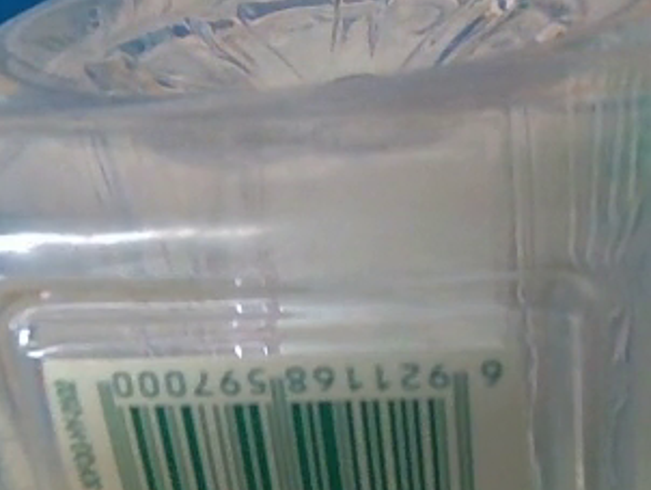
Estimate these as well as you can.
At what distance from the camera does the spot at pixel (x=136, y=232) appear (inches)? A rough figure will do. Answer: Depth: 2 in.
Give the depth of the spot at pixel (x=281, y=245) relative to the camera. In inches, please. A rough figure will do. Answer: The camera is 2 in from the spot at pixel (x=281, y=245).
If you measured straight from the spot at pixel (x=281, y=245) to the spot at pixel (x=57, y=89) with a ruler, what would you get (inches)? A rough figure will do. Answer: That's roughly 1 in.
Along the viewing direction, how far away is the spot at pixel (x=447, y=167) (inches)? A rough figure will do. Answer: Approximately 2 in.
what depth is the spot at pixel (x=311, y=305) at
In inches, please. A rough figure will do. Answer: It's roughly 2 in from the lens.
